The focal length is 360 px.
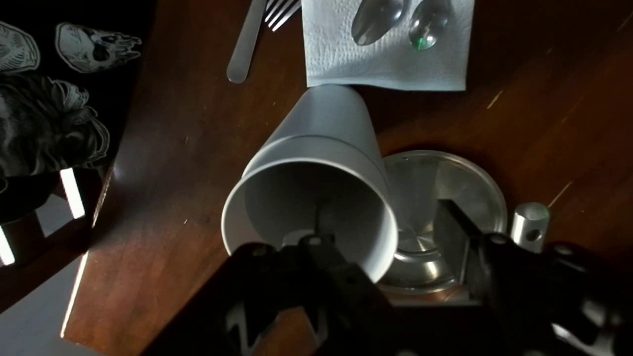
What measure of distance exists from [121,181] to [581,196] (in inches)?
19.61

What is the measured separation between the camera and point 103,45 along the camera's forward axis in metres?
0.355

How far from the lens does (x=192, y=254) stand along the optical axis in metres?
0.457

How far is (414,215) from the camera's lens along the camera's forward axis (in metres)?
0.399

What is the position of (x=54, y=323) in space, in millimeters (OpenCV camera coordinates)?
(-774, 419, 1064)

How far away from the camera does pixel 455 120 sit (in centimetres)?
34.9

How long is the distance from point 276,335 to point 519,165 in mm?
387

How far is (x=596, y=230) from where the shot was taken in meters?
0.392

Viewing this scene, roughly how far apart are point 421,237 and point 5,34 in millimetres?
423

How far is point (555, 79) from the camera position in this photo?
1.065 feet

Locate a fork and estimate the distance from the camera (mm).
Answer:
(242, 62), 336 mm

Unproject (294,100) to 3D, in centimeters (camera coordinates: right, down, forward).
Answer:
(-2.3, -7.7, 35.0)

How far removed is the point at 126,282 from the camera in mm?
493

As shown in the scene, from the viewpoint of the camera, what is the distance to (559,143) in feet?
1.152

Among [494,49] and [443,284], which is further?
[443,284]

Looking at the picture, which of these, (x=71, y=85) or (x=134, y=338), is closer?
(x=71, y=85)

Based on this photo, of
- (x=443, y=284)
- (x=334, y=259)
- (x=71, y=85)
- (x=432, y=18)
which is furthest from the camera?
(x=443, y=284)

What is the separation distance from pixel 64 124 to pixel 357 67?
0.282 m
